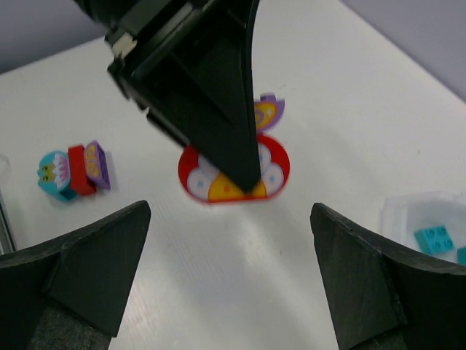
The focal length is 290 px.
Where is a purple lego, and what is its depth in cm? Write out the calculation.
Pixel: (95, 154)
Edge pixels: (92, 142), (99, 187)
Size in pixels = sqrt((99 - 92)^2 + (187 - 142)^2) = 46 px
Actual size: about 6.3 cm
Depth = focal length * actual size / size in pixels = 290 * 6.3 / 46 = 39.7 cm
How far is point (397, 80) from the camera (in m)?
0.502
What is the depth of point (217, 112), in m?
0.154
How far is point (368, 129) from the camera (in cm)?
45.3
